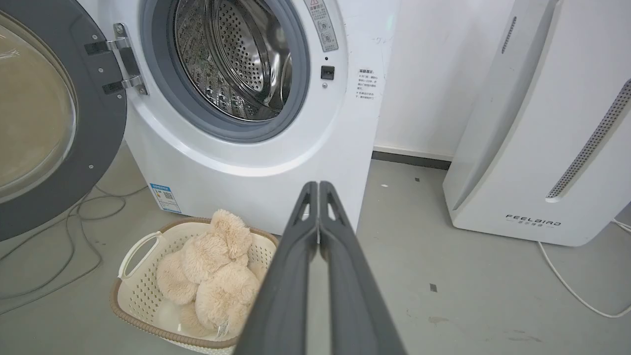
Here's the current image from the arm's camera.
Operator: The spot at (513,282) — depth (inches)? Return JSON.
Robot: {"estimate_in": 24.7}
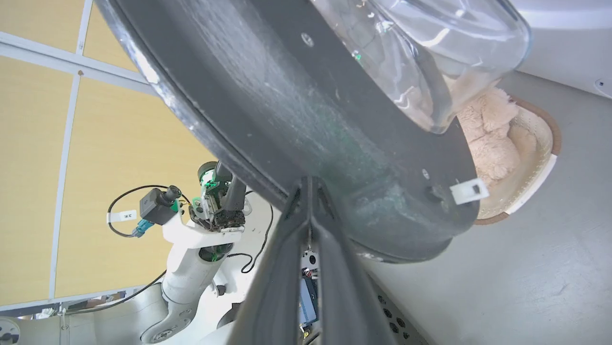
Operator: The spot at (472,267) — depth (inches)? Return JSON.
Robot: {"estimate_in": 20.8}
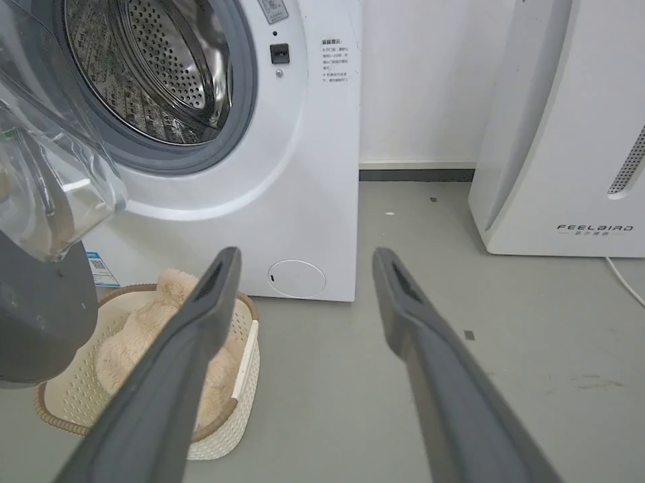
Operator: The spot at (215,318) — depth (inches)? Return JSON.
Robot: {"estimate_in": 3.2}
